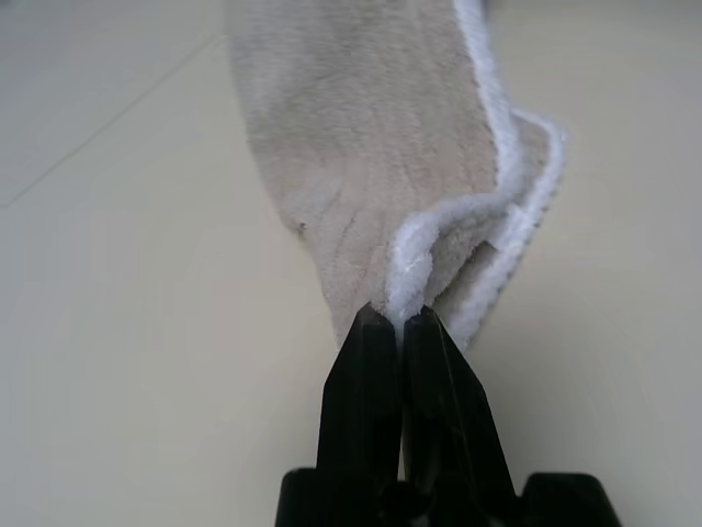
If I'm looking through this camera, how far away is the point at column 289, row 131 in inches? Number only.

9.4

How much larger is the depth of the point at column 405, row 60 than that of the point at column 579, row 419 in inches? Number only.

2.0

From the camera's point of view, which is nearer: the point at column 648, row 370 or the point at column 101, row 438?

point at column 648, row 370

Let me check the distance from the point at column 101, row 438 to the point at column 289, row 131. I need it in inches. Number only.

7.4

Using depth, how far is the point at column 217, row 358 from the point at column 648, row 370 in inches? Number only.

7.3

